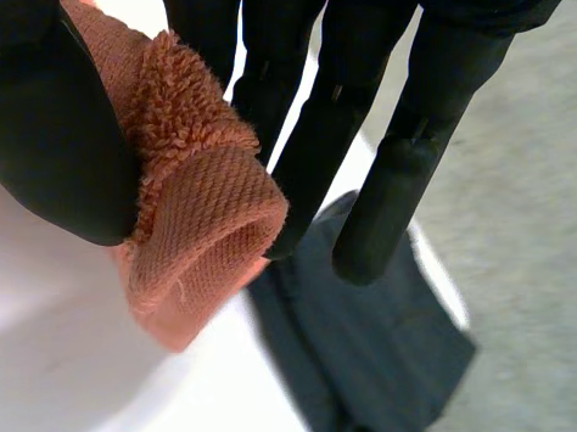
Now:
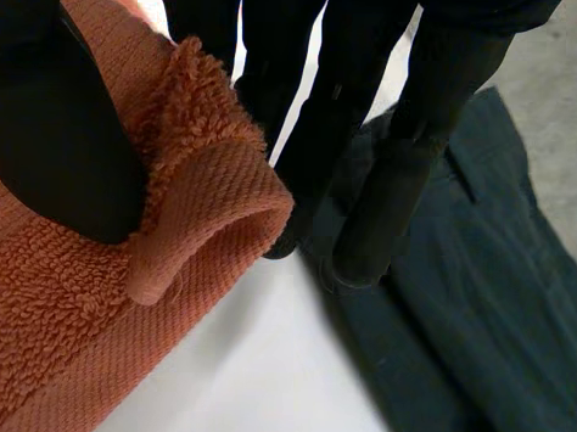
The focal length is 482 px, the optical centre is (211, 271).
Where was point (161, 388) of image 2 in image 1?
[160, 359]
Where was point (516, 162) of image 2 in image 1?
[396, 248]
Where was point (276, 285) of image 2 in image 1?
[230, 314]
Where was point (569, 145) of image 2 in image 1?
[482, 230]
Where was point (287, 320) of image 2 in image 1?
[235, 334]
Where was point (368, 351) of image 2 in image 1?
[279, 354]
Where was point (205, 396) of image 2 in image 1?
[183, 366]
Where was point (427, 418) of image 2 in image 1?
[311, 395]
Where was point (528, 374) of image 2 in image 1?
[371, 374]
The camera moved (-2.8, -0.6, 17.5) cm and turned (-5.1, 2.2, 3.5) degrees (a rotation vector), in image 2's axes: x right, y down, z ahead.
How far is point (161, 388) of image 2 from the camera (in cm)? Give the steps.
In image 1: (160, 359)
Lens distortion: small
Without the rotation = (160, 359) rotated by (5.1, -2.2, -3.5) degrees = (146, 319)
Disparity in y = 319 - 388 = -69 px
Pixels from centre = 319 - 271 = 48 px
Depth = (focal length * move down - pixels from centre * move ahead) / disparity = (482 * (-0.6) - 48 * 17.5) / (-69) = (-289.2 - 840) / (-69) = -1129.2 / (-69) = 16.4 cm
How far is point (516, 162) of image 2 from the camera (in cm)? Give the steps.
In image 1: (396, 248)
Lens distortion: small
Without the rotation = (396, 248) rotated by (5.1, -2.2, -3.5) degrees = (374, 195)
Disparity in x = 374 - 516 = -142 px
Pixels from centre = 374 - 211 = 163 px
Depth = (focal length * move right - pixels from centre * move ahead) / disparity = (482 * (-2.8) - 163 * 17.5) / (-142) = (-1349.6 - 2852.5) / (-142) = -4202.1 / (-142) = 29.6 cm
